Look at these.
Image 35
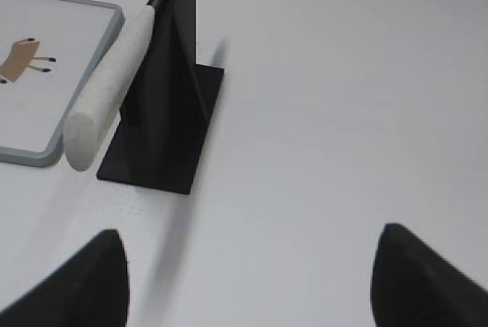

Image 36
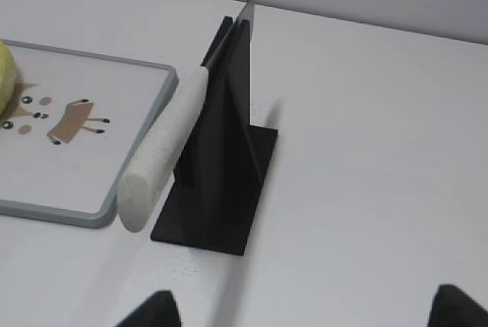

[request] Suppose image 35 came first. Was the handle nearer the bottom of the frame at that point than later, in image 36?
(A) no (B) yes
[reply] (A)
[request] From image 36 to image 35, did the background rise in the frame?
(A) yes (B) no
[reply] (A)
